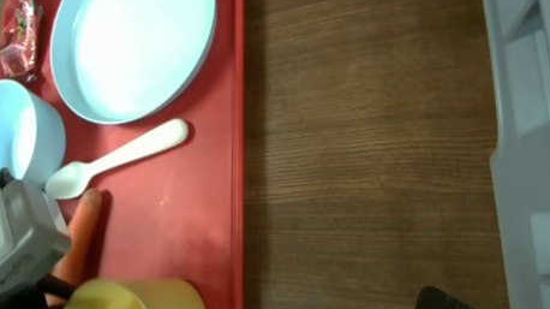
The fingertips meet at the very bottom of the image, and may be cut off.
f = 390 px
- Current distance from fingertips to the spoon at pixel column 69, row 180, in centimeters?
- 30.8cm
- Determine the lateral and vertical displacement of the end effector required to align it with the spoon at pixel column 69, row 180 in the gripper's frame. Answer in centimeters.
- left 15.0cm, then down 9.7cm
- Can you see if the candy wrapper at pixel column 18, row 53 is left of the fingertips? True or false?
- true
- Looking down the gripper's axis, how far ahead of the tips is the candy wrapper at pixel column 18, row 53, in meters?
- 0.357m
